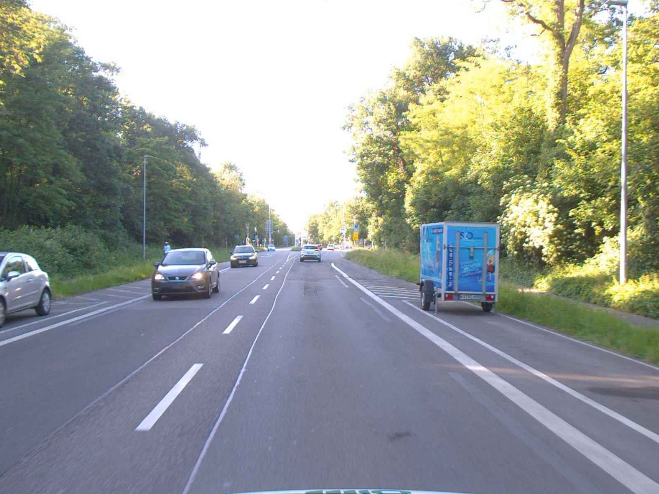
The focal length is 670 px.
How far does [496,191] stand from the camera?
108ft

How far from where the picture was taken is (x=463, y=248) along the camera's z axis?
15.6m

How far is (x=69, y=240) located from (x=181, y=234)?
135ft

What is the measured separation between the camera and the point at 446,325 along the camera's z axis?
13.2 metres

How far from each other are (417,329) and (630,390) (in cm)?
533

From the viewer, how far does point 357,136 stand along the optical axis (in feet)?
224

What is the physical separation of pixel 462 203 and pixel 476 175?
3.28m

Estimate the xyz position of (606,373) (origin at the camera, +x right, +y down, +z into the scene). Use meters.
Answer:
(3.52, 1.53, 8.50)

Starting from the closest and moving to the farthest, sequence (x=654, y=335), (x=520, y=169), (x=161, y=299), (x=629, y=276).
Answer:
(x=654, y=335) → (x=161, y=299) → (x=629, y=276) → (x=520, y=169)

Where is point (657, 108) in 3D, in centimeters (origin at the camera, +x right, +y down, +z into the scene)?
(1155, -467, 2353)

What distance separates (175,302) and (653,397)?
13357 mm

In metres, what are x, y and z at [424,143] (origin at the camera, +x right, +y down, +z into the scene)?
(7.07, -7.41, 49.74)

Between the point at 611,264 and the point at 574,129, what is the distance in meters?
7.51

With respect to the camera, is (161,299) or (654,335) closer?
(654,335)

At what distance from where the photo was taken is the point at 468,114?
46.9m

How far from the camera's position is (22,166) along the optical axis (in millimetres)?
37962

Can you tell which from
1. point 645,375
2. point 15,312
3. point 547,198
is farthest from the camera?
point 547,198

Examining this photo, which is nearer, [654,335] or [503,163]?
[654,335]

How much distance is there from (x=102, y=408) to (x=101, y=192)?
4497cm

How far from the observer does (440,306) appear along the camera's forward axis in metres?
15.9

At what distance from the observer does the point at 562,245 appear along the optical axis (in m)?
26.3

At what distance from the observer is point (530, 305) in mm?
15735
